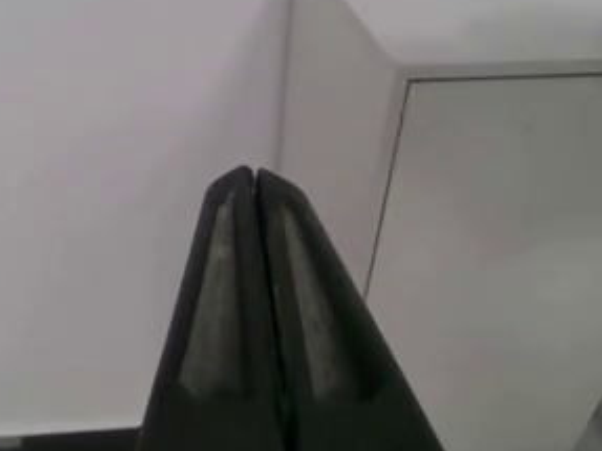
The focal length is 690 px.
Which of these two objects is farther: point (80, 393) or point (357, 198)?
point (80, 393)

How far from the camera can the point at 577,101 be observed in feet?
1.45

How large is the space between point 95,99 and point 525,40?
384 millimetres

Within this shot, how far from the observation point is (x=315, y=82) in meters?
0.56

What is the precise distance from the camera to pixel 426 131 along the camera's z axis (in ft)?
1.41

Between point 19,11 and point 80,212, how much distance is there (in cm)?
22.5

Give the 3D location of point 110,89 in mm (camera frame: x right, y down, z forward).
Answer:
(-181, -130, 629)

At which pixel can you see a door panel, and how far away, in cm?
[538,273], 53.2 cm

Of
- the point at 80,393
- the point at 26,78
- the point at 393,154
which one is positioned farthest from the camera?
the point at 80,393

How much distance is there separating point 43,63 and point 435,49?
0.36m

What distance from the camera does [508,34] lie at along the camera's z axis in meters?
0.44

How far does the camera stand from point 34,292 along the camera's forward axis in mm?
761

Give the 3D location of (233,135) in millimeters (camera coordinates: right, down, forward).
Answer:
(-70, -92, 693)

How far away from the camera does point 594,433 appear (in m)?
0.95

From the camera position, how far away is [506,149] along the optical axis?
453 mm

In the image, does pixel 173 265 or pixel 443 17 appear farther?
pixel 173 265

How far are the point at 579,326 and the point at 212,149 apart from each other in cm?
36.7

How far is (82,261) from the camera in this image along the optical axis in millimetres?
749
